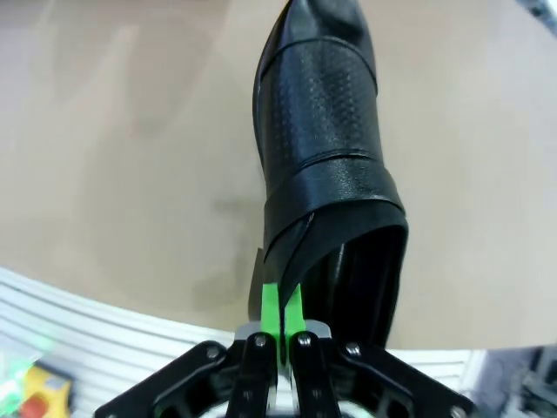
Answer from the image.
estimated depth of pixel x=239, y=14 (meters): 0.28
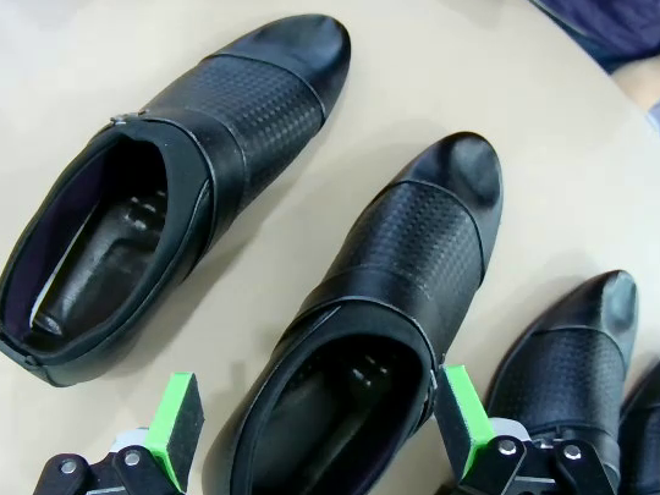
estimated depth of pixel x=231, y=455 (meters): 0.16
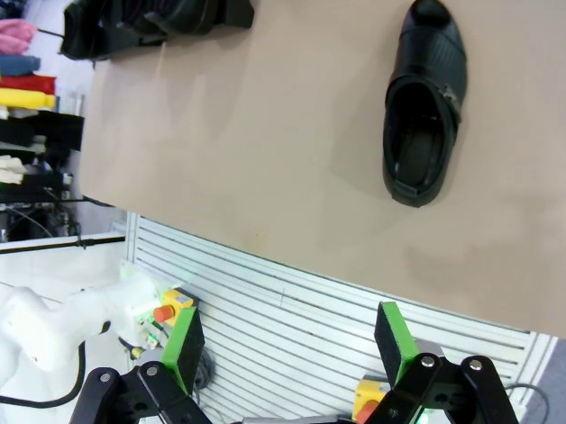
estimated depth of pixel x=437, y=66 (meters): 0.31
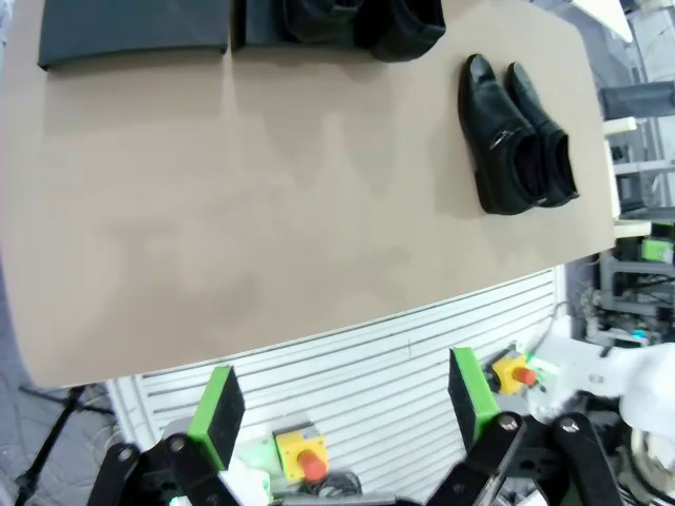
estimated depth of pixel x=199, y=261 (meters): 0.41
